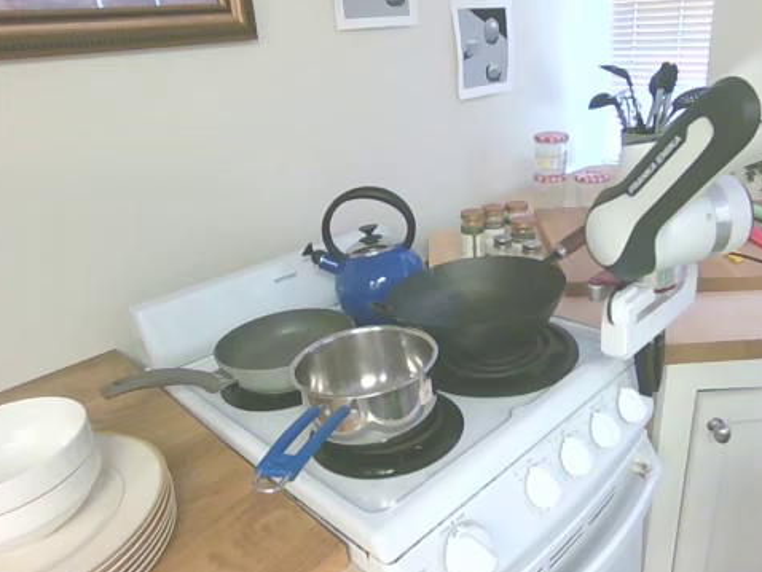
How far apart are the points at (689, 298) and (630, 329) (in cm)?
16.1
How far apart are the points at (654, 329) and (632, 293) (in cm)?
7.2
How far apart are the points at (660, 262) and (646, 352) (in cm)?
22.2
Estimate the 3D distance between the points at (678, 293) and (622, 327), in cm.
13.9
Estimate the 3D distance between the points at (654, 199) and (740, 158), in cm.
8.7
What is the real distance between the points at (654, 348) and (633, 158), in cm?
25.9
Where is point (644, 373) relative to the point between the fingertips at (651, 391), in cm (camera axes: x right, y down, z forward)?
-1.6, -2.7, -2.0
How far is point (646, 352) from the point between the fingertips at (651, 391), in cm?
7.4
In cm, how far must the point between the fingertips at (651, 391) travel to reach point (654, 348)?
7.7
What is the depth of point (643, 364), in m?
0.840
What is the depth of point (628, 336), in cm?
75.4
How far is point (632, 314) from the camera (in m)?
0.750
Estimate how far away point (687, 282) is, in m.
0.851
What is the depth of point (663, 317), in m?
0.814
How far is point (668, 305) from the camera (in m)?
0.818
